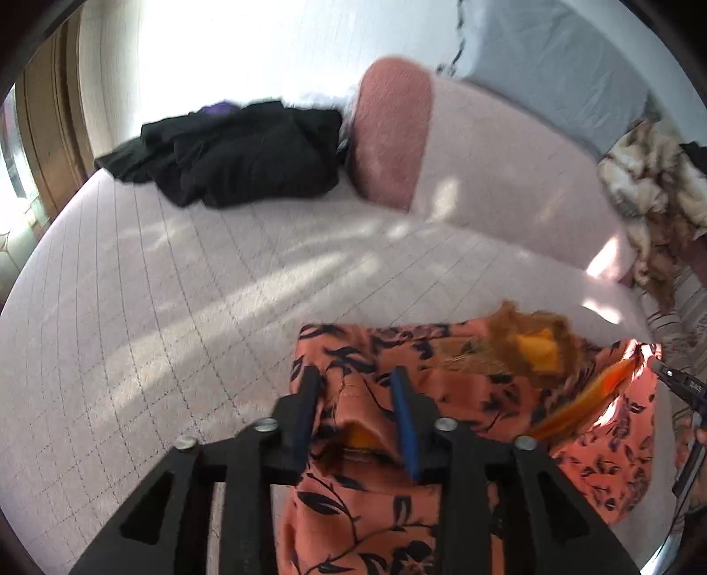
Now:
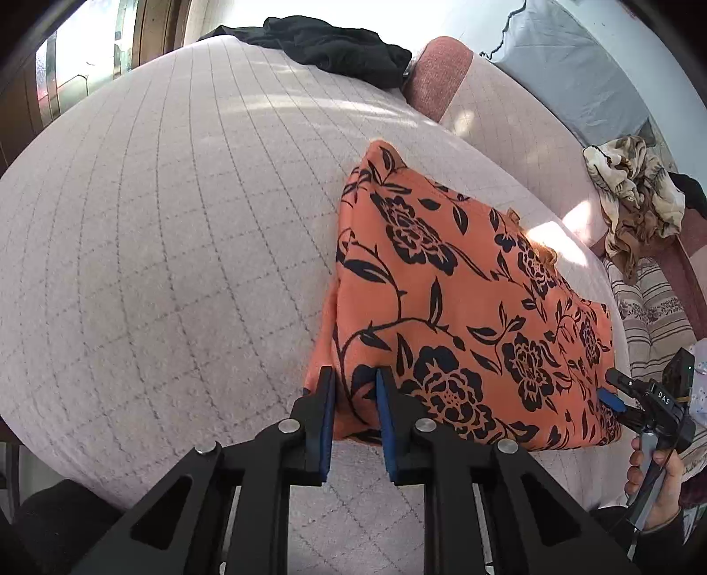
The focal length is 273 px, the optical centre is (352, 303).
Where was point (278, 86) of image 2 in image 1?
[144, 301]
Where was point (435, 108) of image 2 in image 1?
[400, 189]
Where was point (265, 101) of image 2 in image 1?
[129, 369]
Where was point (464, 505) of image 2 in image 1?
on the gripper
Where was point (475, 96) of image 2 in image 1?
[452, 150]
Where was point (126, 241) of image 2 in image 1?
out of view
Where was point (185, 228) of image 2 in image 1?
out of view
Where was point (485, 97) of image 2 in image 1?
[468, 149]
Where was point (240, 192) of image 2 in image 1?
out of view
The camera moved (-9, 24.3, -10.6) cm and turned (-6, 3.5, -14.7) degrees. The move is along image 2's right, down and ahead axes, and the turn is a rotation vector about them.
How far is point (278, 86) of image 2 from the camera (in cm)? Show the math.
In image 1: (144, 301)
Lens distortion: too large to triangulate
Depth ≈ 29.2 cm
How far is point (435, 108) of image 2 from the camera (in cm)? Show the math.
In image 1: (400, 189)
Lens distortion: too large to triangulate
Depth ≈ 46.2 cm
